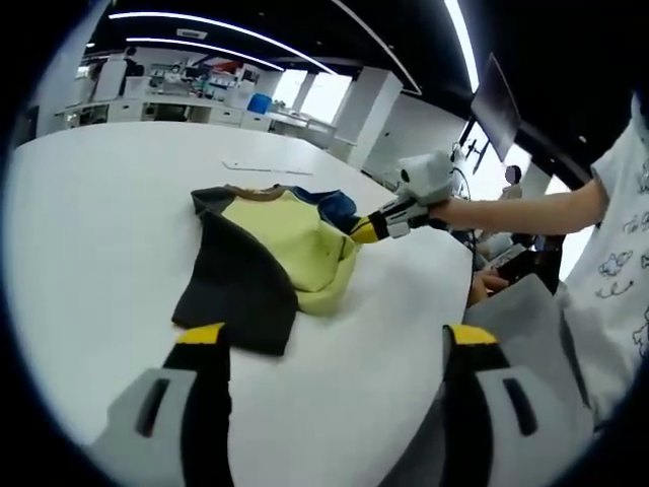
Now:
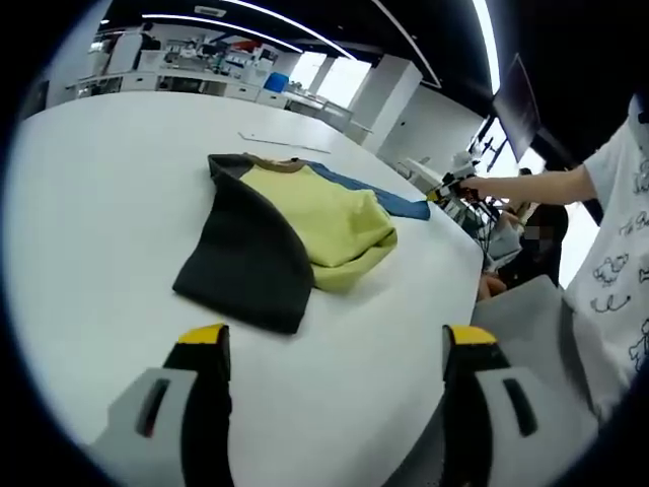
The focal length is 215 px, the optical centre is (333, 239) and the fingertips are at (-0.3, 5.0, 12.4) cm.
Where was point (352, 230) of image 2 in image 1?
[330, 254]
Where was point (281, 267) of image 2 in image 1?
[266, 295]
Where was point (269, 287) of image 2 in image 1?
[257, 314]
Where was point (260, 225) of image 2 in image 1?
[243, 258]
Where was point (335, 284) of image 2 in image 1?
[317, 307]
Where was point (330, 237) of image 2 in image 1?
[309, 262]
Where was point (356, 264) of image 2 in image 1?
[333, 285]
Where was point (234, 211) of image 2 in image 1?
[221, 246]
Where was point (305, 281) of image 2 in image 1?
[290, 306]
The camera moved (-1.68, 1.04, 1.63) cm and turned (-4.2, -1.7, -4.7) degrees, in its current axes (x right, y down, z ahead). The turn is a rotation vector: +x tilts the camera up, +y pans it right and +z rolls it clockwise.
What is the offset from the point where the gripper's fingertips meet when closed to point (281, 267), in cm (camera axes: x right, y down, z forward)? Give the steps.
In image 1: (266, 295)
Lens distortion: too large to triangulate
Estimated depth ≈ 19.4 cm
Right of the camera ≈ -4.9 cm
Down from the camera ≈ 2.6 cm
From the fingertips = (right, down, depth) − fingertips = (-4.9, 2.6, 19.4) − (-0.3, 5.0, 12.4) = (-4.6, -2.4, 7.0) cm
Would closing now pinch that exact spot? no
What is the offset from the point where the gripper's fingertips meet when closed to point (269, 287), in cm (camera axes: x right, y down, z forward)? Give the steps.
In image 1: (257, 314)
Lens distortion: small
Corrected for the turn = (257, 314) rotated by (4.2, 1.7, 4.7) degrees = (261, 290)
Parallax in x = 261 − 269 = -8 px, too small to triangulate
Estimated depth ≈ 17.3 cm
Right of the camera ≈ -5.5 cm
Down from the camera ≈ 4.1 cm
From the fingertips = (right, down, depth) − fingertips = (-5.5, 4.1, 17.3) − (-0.3, 5.0, 12.4) = (-5.2, -0.9, 4.9) cm
Would closing now pinch that exact spot? no
